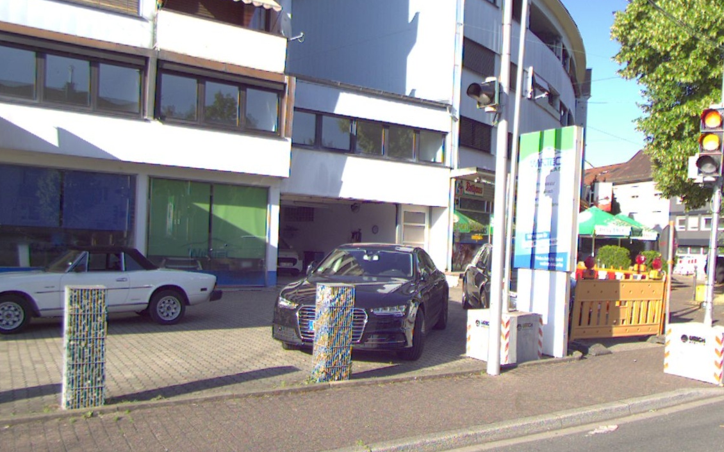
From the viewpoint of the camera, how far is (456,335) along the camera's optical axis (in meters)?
9.77

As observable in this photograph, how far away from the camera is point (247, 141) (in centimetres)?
1721

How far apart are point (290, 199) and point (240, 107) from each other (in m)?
7.89

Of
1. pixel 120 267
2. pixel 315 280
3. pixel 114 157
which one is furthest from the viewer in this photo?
pixel 114 157

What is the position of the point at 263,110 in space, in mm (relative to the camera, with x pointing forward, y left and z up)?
(18849, 2883, 3260)

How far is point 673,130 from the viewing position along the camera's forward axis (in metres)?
16.9

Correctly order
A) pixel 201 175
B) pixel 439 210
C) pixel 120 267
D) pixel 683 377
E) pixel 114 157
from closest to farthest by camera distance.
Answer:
1. pixel 683 377
2. pixel 120 267
3. pixel 114 157
4. pixel 201 175
5. pixel 439 210

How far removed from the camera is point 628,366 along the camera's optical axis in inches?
311

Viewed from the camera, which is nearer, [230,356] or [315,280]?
[315,280]

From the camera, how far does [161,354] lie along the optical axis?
758 cm

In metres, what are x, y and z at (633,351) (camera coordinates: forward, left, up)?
(9.10, -3.99, -1.77)

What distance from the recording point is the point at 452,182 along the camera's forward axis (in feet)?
71.5

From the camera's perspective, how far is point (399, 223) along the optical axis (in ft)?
75.2

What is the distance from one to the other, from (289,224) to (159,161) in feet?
35.3

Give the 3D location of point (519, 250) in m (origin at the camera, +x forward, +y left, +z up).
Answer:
(9.03, -2.29, -0.35)

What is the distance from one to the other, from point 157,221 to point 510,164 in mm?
11269

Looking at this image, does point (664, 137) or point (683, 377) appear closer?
point (683, 377)

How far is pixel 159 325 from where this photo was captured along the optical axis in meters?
9.99

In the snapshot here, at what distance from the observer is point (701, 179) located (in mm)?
8034

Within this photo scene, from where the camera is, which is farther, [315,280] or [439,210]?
[439,210]

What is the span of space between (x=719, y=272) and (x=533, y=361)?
98.5 feet

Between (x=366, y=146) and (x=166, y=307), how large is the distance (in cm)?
1471

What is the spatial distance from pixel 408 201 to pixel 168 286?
1213cm
